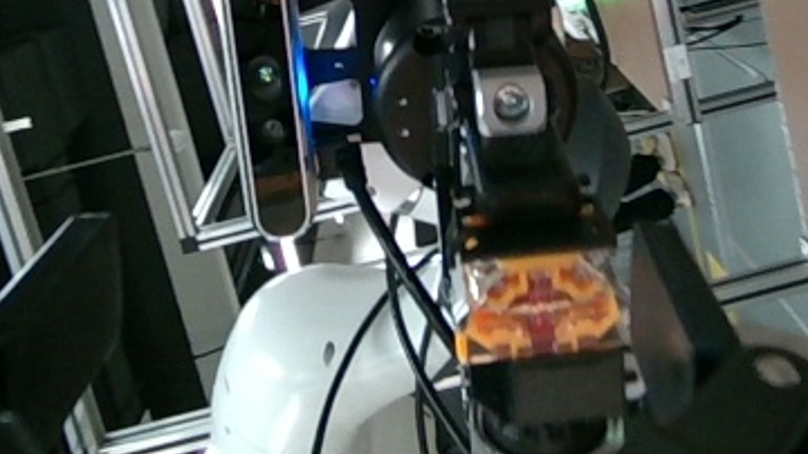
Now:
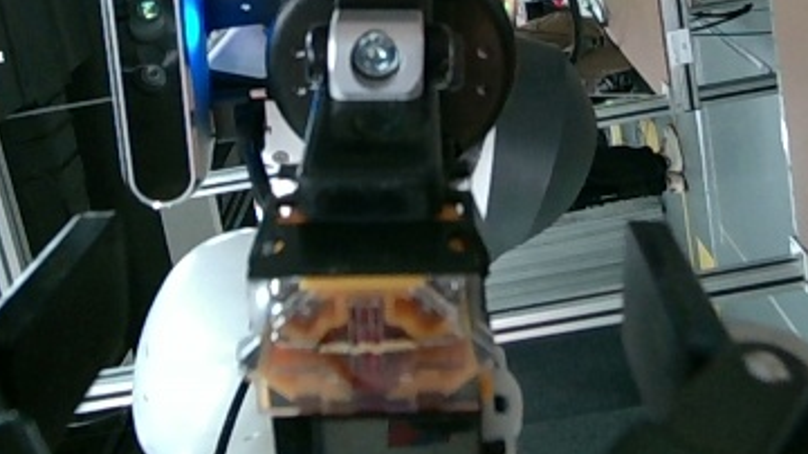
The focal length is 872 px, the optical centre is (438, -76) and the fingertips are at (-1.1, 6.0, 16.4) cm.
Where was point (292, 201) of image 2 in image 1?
[471, 211]
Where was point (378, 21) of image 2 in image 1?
[508, 76]
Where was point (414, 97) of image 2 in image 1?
[542, 130]
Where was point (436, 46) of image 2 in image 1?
[549, 90]
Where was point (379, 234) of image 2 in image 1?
[543, 227]
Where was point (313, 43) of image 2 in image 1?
[455, 96]
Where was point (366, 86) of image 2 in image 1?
[506, 125]
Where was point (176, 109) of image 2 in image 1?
[291, 156]
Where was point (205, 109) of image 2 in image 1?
[312, 154]
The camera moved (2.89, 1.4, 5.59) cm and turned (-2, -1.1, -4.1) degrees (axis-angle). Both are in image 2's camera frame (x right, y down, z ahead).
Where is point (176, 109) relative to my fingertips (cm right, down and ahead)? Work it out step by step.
In image 1: (291, 156)
Lens distortion: small
Corrected for the turn = (291, 156) rotated by (2, 1.1, 4.1) degrees = (294, 113)
Parallax in x = 294 - 176 = 118 px
Pixels from centre = 294 - 438 = -144 px
Depth = (focal length * move right - pixels from centre * move ahead) / parallax = (872 * 2.89 - (-144) * 5.59) / 118 = (2520.08 - (-804.96)) / 118 = 3325.04 / 118 = 28.2 cm
Right of the camera = (x - centre x) * depth / focal length = (176 - 438) * 28.2 / 872 = -8.5 cm
Down from the camera = (y - centre y) * depth / focal length = (109 - (-76)) * 28.2 / 872 = 6.0 cm
Offset = (right, down, depth) - fingertips = (-8.5, 6.0, 28.2) - (-1.1, 6.0, 16.4) = (-7.4, 0.0, 11.8) cm
Would closing now pinch that exact spot? no
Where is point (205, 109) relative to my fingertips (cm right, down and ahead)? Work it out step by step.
In image 1: (312, 154)
Lens distortion: small
Corrected for the turn = (312, 154) rotated by (2, 1.1, 4.1) degrees = (315, 112)
Parallax in x = 315 - 205 = 110 px
Pixels from centre = 315 - 438 = -123 px
Depth = (focal length * move right - pixels from centre * move ahead) / parallax = (872 * 2.89 - (-123) * 5.59) / 110 = (2520.08 - (-687.57)) / 110 = 3207.65 / 110 = 29.2 cm
Right of the camera = (x - centre x) * depth / focal length = (205 - 438) * 29.2 / 872 = -7.8 cm
Down from the camera = (y - centre y) * depth / focal length = (109 - (-76)) * 29.2 / 872 = 6.2 cm
Offset = (right, down, depth) - fingertips = (-7.8, 6.2, 29.2) - (-1.1, 6.0, 16.4) = (-6.7, 0.2, 12.8) cm
Would closing now pinch that exact spot? no
